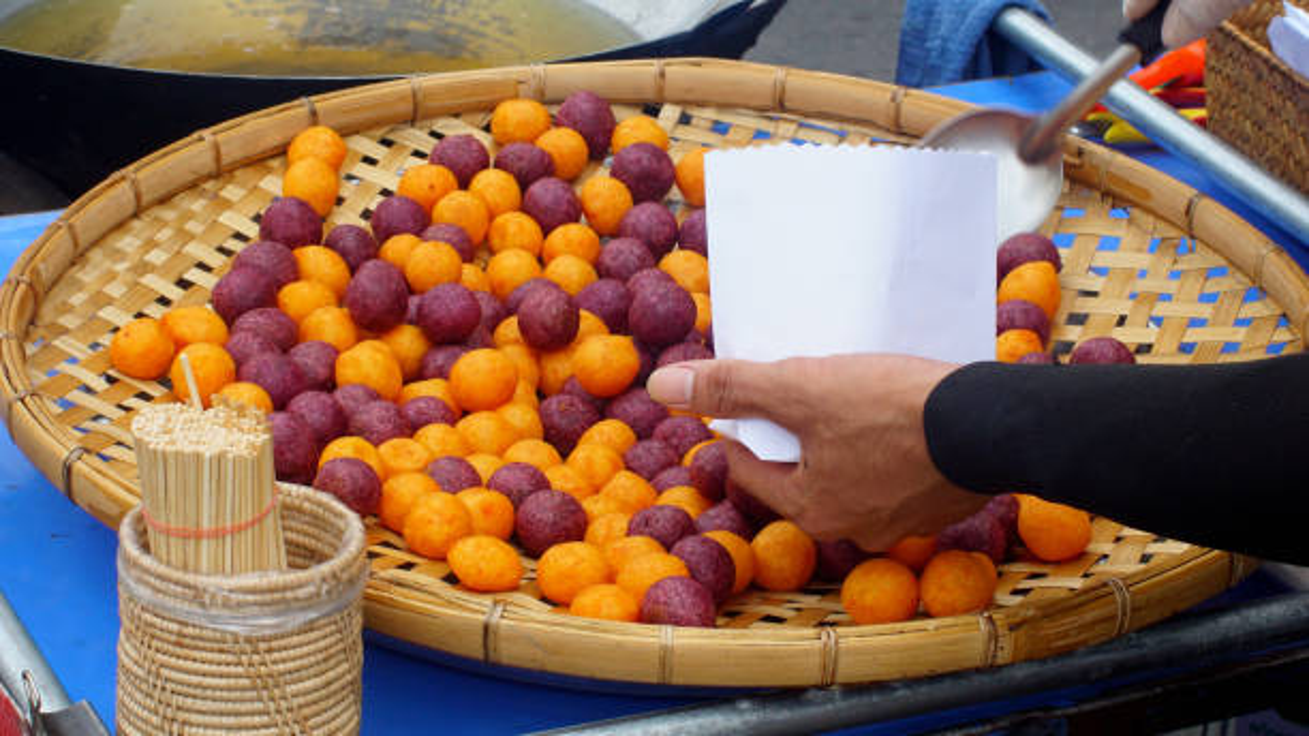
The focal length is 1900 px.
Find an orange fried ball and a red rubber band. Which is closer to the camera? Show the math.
Orange fried ball: at (880, 591), depth ≈ 79.8 cm
Red rubber band: at (210, 529), depth ≈ 64.7 cm
Comparison: 64.7 < 79.8
Closer: red rubber band
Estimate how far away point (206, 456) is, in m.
0.634
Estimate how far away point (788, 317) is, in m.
0.783
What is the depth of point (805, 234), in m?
0.775
